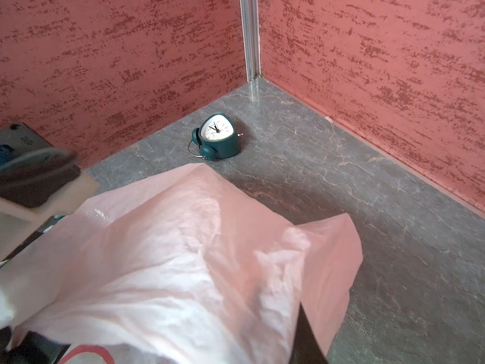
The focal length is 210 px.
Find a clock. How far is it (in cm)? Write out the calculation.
Location: (216, 138)
Opposite edges: (197, 156), (234, 125)
Span in pixels = sqrt((234 - 197)**2 + (156 - 125)**2) = 48 px
Real span ~ 10.2 cm
Distance = focal length * real span / span in pixels = 210 * 10.2 / 48 = 44.6 cm
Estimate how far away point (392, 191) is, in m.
0.415
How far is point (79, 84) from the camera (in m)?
0.408
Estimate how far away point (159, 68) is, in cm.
49.4
